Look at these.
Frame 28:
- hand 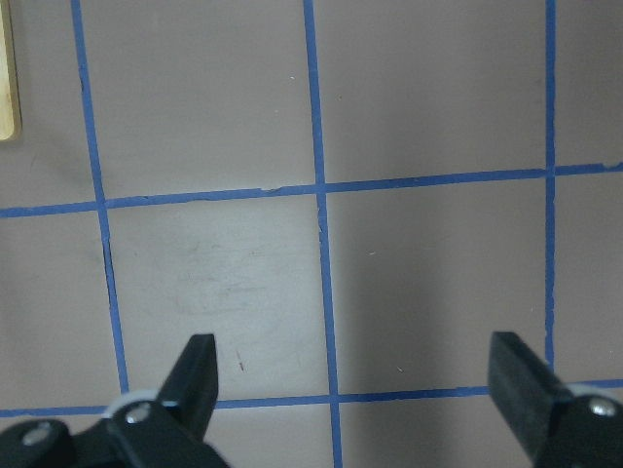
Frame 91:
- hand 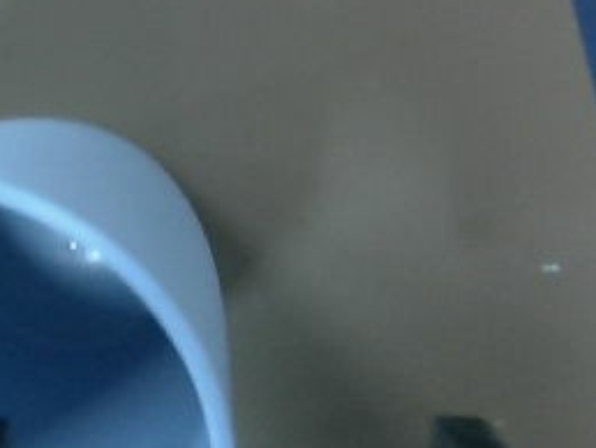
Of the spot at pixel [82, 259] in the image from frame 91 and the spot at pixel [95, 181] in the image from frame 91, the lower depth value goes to the spot at pixel [95, 181] in the image from frame 91.
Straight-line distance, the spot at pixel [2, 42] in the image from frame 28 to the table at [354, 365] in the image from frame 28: 49.9 cm.
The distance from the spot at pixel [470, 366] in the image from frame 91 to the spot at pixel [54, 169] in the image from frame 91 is 12.0 cm.
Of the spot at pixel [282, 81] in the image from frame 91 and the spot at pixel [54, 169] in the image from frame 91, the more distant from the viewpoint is the spot at pixel [282, 81] in the image from frame 91.
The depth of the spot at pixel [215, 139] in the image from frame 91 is 22.4 cm.
